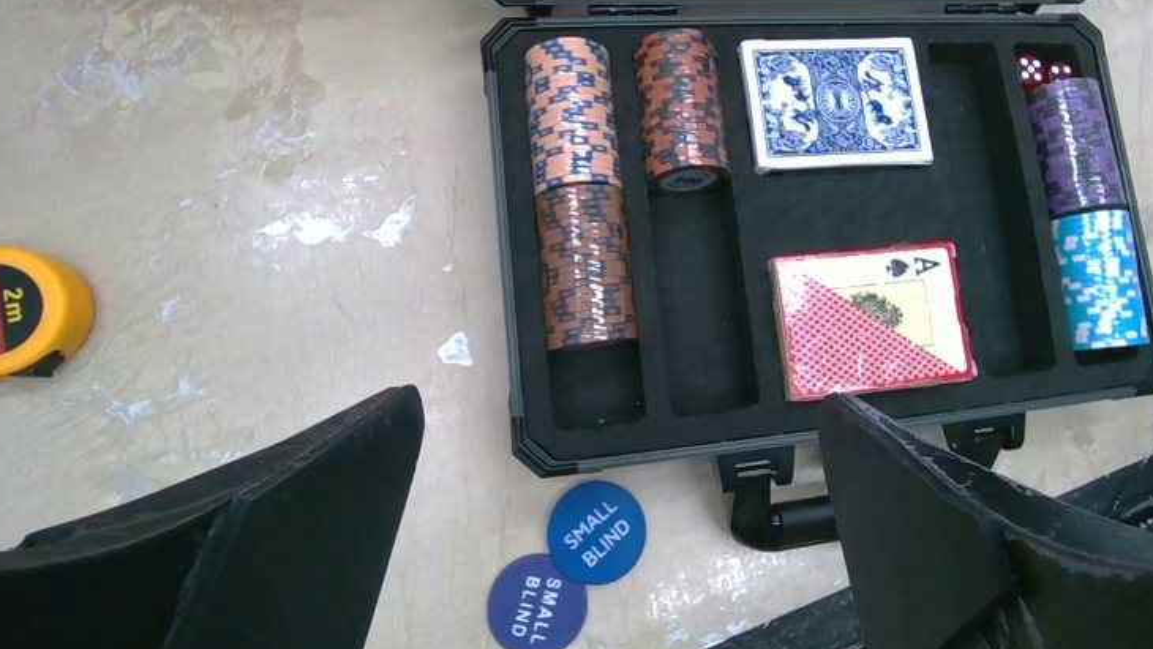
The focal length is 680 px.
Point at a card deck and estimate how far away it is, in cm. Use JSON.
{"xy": [833, 89], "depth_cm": 32.9}
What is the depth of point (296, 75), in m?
0.345
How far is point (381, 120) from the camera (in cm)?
34.9
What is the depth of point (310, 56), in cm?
34.7
